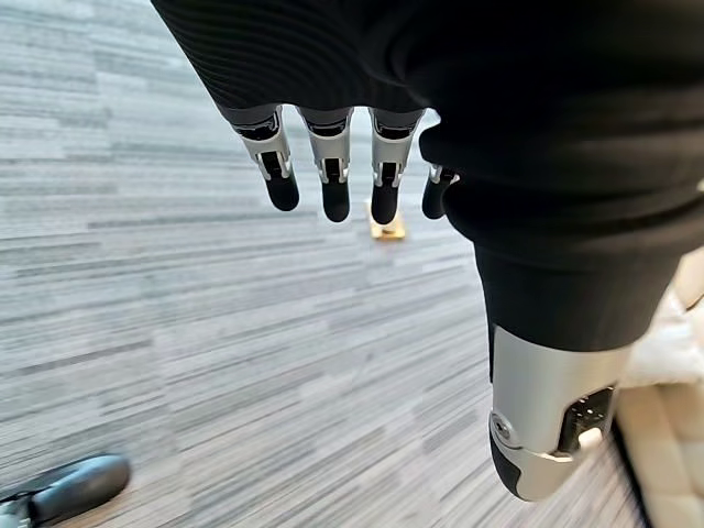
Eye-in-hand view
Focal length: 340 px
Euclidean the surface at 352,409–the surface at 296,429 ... 0.130 m
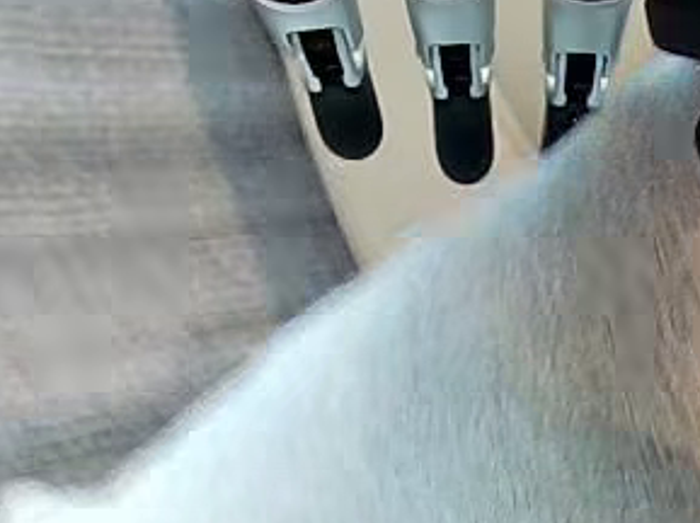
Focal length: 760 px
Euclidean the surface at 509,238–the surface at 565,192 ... 0.012 m
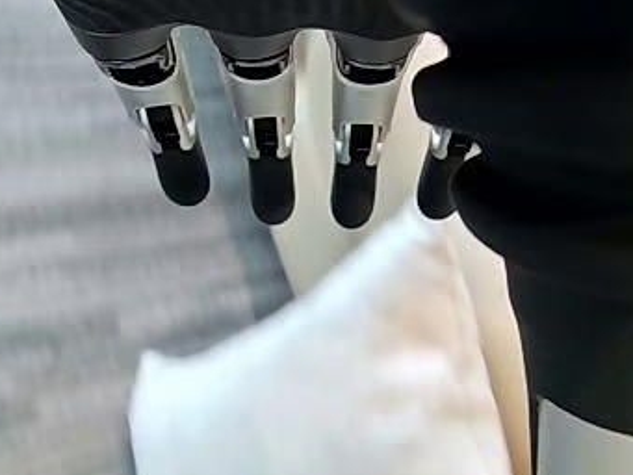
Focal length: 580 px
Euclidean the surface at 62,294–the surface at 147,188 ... 0.153 m
